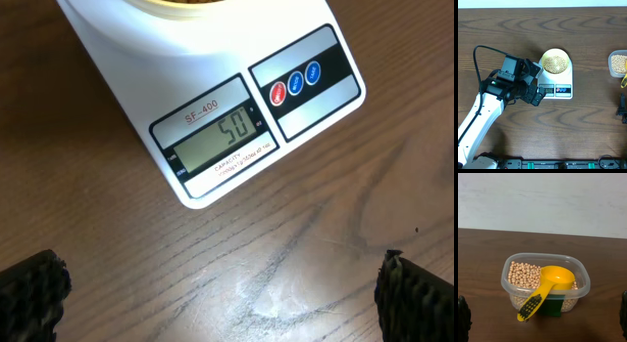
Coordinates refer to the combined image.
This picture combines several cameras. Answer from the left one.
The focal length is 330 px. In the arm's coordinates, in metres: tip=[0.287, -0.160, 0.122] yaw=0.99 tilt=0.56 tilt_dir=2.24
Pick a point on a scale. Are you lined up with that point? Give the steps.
Scale: pixel (234, 66)
Going straight down, the gripper lands at: (186, 221)
Offset right in the picture: about 0.026 m
Offset up in the picture: about 0.099 m
Picture right, in the arm's axes = (cos(yaw), sin(yaw)) = (cos(0.99), sin(0.99)) = (0.549, 0.836)
Picture up, in the arm's axes = (-sin(yaw), cos(yaw)) = (-0.836, 0.549)
Move = offset right * picture right + offset up * picture up = 0.026 * (0.549, 0.836) + 0.099 * (-0.836, 0.549) = (-0.068, 0.076) m
Target = tip + move = (0.287, -0.160) + (-0.068, 0.076) = (0.219, -0.084) m
Length of the move = sqrt((-0.068)^2 + 0.076^2) = 0.102 m
Lined up (within 0.02 m)? 0.102 >= 0.02, so no
